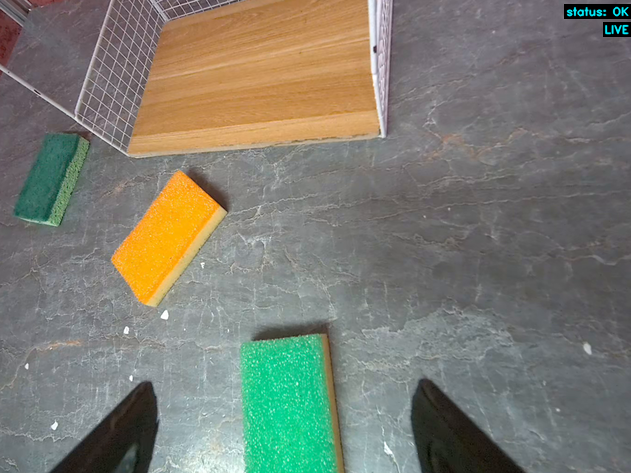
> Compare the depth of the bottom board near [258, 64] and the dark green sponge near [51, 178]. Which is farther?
The dark green sponge.
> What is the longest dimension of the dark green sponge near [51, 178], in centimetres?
11.9 centimetres.
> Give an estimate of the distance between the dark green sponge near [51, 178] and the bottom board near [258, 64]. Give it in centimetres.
30.0 centimetres.
